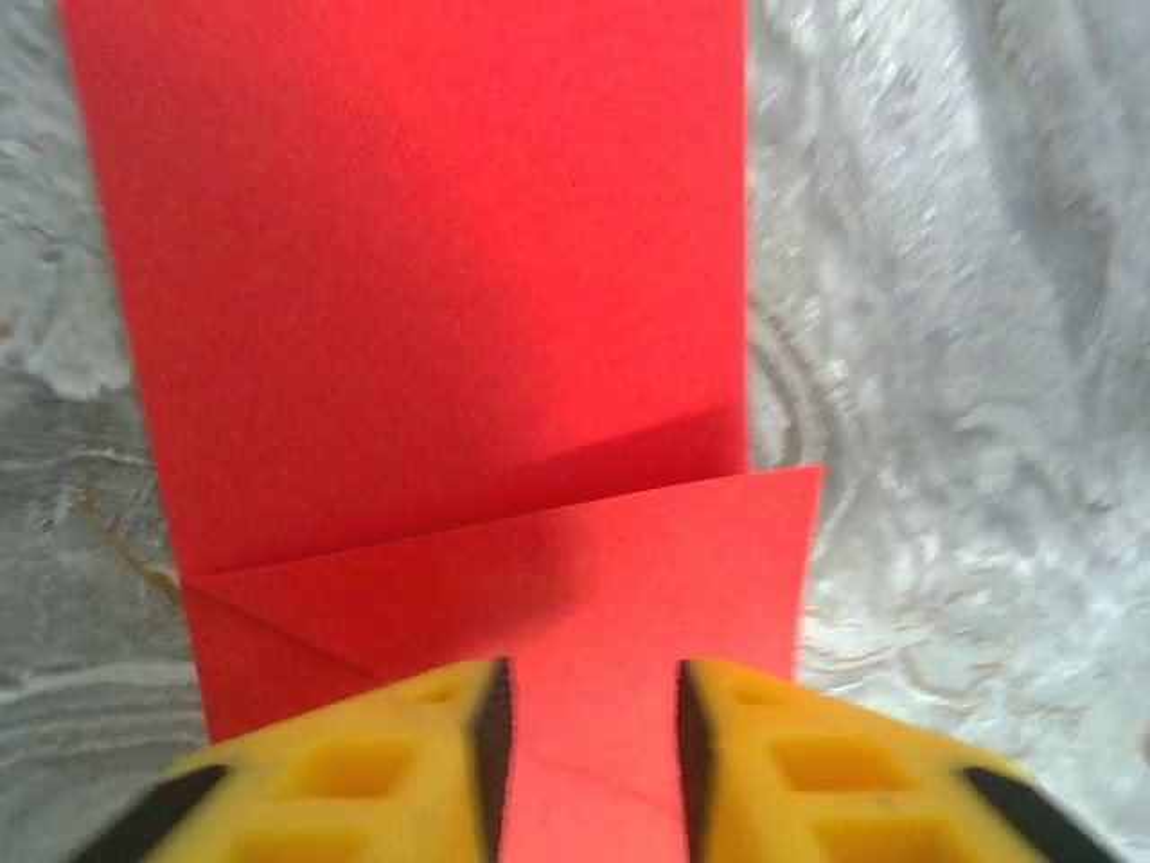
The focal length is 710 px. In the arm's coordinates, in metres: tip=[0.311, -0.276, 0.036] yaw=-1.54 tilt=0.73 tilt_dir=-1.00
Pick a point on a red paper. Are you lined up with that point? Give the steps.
Red paper: pixel (424, 238)
Going straight down, the gripper lands at: (514, 649)
Error right in the image ≈ -0.013 m
Error up in the image ≈ 0.061 m
Image right, in the arm's axes = (cos(yaw), sin(yaw)) = (cos(-1.54), sin(-1.54)) = (0.031, -1.000)
Image up, in the arm's axes = (-sin(yaw), cos(yaw)) = (1.000, 0.031)
Move = error right * image right + error up * image up = -0.013 * (0.031, -1.000) + 0.061 * (1.000, 0.031) = (0.061, 0.015) m
Target = tip + move = (0.311, -0.276) + (0.061, 0.015) = (0.372, -0.261) m
Distance to move = sqrt(0.061^2 + 0.015^2) = 0.063 m
Lined up (within 0.02 m)? 0.063 >= 0.02, so no
